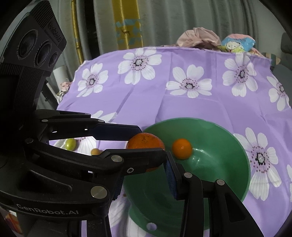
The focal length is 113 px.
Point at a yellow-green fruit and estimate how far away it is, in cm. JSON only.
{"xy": [71, 143], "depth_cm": 27.8}
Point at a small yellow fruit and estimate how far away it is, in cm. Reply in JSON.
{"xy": [95, 151], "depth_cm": 25.3}
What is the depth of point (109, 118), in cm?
38.4
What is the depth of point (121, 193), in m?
0.160
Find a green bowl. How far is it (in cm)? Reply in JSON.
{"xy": [228, 164], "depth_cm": 16.6}
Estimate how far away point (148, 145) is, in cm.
10.4
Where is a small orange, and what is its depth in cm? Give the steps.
Location: (182, 149)
Edges: (181, 138), (183, 160)
Size in the image = √((183 − 181)² + (160 − 138)²) = 22 px
Real size ≈ 4.5 cm
Distance = focal length × real size / size in the image = 113 × 4.5 / 22 = 23.1 cm
